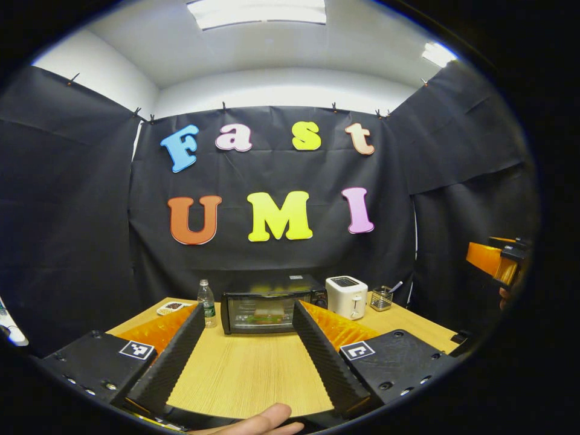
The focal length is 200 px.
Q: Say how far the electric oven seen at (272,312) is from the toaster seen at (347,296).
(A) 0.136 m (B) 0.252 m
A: B
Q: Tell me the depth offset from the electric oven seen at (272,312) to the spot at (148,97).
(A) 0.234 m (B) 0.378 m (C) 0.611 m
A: C
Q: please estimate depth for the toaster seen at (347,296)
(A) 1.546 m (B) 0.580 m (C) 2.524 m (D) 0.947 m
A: B
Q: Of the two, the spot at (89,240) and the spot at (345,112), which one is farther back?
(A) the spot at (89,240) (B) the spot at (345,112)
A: B
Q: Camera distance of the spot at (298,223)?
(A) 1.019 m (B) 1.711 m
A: A
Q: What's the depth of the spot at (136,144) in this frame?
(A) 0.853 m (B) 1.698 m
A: A
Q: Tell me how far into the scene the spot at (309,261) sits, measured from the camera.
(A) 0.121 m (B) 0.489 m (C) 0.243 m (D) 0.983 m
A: D
